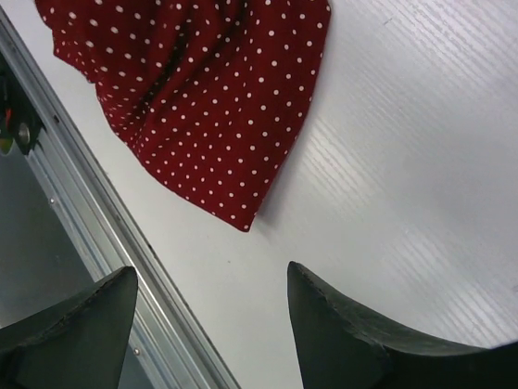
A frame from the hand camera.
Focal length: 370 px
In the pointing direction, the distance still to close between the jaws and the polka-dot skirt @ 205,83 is 17.6 centimeters.
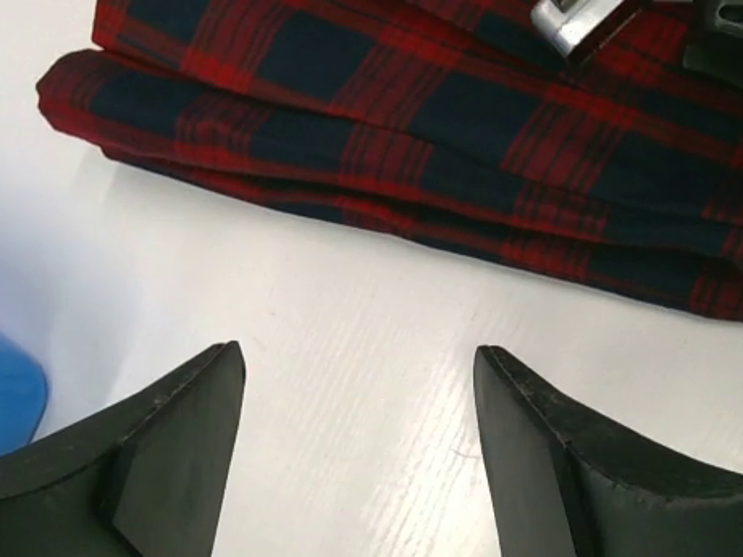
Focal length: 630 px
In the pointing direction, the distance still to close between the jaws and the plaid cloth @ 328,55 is 19.3 centimeters.
